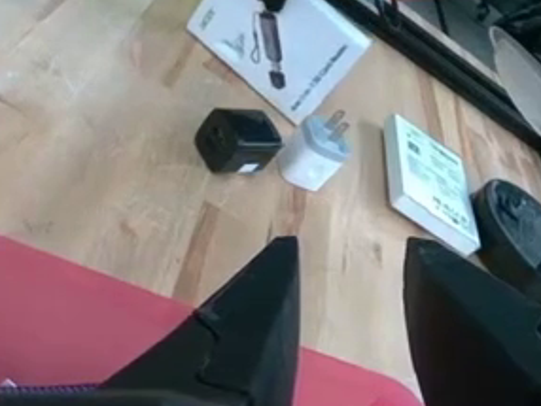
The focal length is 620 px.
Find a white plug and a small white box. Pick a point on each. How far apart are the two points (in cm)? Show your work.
White plug: at (314, 155), depth ~ 40.3 cm
Small white box: at (428, 184), depth ~ 49.5 cm
Offset across the image ~ 9.4 cm
Depth offset = 49.5 - 40.3 = 9.2 cm
Distance = sqrt(offset across the image**2 + depth offset**2) = sqrt(9.4**2 + 9.2**2) = 13.2 cm
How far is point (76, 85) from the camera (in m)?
0.352
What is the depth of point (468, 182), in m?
0.591
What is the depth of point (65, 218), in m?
0.287
